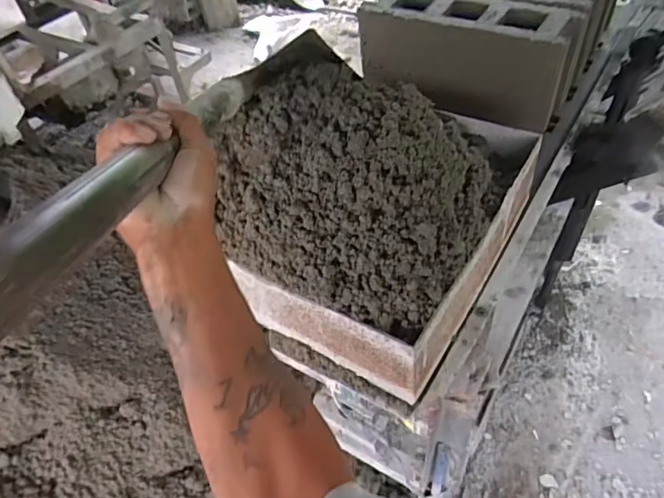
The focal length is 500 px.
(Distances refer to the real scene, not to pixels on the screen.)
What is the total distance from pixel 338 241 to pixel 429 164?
0.495ft

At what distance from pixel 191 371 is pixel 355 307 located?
30.1 cm

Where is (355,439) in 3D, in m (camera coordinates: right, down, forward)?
(0.058, 0.460, 1.201)

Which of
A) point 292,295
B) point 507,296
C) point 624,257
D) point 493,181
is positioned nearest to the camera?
point 292,295

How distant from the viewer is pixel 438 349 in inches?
26.73

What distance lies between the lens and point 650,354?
4.996ft

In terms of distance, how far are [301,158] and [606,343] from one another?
4.434 feet

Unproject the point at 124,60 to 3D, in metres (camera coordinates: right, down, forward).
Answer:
(-1.011, -0.918, 2.467)

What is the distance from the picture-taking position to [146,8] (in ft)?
7.451

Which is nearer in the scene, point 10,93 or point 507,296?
point 507,296

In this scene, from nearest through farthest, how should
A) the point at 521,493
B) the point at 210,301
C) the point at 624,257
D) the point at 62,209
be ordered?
the point at 62,209
the point at 210,301
the point at 521,493
the point at 624,257

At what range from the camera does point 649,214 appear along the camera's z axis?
1.893m

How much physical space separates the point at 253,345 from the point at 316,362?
0.394 metres

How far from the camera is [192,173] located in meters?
0.362

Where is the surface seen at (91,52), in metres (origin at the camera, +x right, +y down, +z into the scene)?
(-1.006, -0.821, 2.123)

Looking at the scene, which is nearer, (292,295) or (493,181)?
(292,295)

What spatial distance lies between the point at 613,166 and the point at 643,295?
0.975 metres

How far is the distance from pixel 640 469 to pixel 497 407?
1.255 ft

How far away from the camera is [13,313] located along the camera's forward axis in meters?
0.209

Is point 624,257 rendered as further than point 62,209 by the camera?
Yes

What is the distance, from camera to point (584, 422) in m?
1.412

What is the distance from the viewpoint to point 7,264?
0.209 m

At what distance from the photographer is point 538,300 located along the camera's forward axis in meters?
1.633
